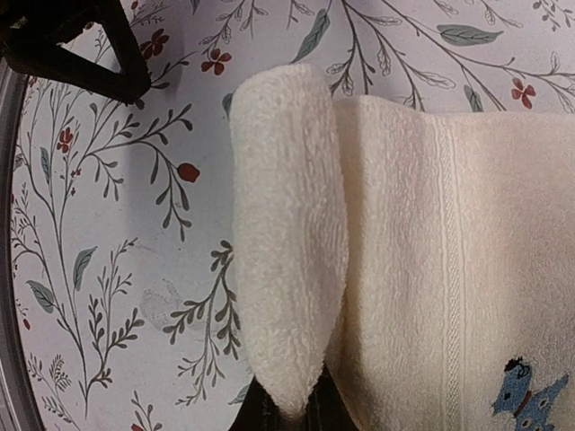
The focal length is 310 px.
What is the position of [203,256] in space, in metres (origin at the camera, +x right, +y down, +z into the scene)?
(-0.034, 0.017, 0.118)

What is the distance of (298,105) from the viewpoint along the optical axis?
2.69 inches

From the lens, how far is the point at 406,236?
0.283ft

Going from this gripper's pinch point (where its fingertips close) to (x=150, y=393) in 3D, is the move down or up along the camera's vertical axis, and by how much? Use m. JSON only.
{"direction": "down", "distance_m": 0.032}

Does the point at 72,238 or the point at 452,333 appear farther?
the point at 72,238

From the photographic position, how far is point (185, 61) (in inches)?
5.21

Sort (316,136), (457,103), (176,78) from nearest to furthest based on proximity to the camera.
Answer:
(316,136) → (457,103) → (176,78)

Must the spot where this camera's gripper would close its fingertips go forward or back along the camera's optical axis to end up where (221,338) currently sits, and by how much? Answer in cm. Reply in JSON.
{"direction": "forward", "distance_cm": 2.0}

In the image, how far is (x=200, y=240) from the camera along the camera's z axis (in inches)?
4.69

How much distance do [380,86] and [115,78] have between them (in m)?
0.112

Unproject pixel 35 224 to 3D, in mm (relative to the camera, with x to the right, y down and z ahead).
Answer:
(-156, 7, 144)

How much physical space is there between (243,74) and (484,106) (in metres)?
0.104

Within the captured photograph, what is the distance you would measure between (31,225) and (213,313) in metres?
0.137

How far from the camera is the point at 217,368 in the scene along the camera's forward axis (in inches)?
4.40

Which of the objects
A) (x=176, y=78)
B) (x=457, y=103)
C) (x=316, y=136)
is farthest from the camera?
(x=176, y=78)

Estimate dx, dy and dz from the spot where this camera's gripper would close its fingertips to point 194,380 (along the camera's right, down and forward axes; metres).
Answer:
(-0.042, 0.019, 0.020)

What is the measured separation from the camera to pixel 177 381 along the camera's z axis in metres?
0.115

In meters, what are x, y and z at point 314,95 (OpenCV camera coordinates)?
(0.006, -0.028, 0.070)

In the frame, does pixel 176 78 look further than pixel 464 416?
Yes

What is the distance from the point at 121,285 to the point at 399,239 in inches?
4.70

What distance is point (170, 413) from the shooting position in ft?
0.372

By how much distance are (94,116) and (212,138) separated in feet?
0.266

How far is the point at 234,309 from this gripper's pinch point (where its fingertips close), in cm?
3.4

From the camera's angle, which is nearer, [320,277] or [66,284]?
[320,277]

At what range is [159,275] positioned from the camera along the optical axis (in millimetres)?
121

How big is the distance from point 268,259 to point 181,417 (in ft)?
0.339

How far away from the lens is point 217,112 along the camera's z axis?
12.5cm
